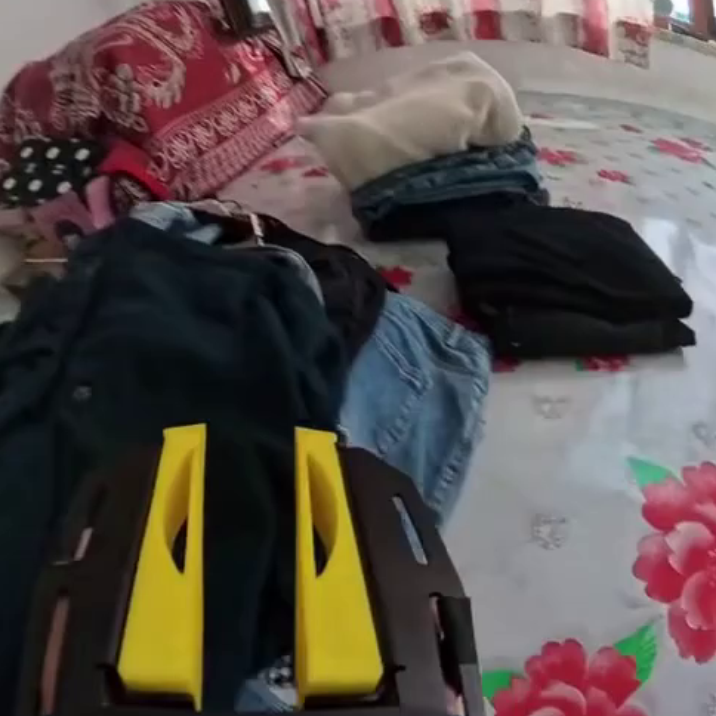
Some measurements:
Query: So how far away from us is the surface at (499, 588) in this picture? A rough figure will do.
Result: It's about 0.33 meters away.
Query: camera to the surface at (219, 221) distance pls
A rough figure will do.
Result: Its depth is about 0.41 meters.
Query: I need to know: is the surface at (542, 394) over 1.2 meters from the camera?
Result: No.
